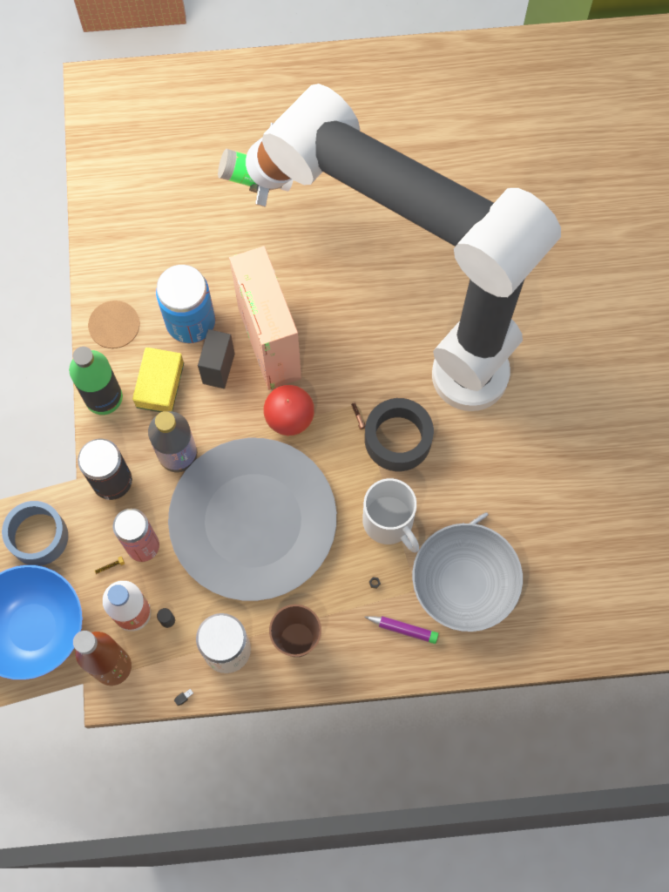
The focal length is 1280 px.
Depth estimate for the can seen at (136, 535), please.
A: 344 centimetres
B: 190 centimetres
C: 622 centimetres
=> B: 190 centimetres
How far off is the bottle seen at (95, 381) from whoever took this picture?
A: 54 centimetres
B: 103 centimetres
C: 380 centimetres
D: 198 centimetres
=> D: 198 centimetres
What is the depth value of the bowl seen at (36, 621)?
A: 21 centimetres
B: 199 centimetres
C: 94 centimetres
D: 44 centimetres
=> B: 199 centimetres
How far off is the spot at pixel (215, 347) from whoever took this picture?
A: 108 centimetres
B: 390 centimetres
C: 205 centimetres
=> C: 205 centimetres
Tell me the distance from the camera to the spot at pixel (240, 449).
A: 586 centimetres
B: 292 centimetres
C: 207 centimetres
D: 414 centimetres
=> C: 207 centimetres
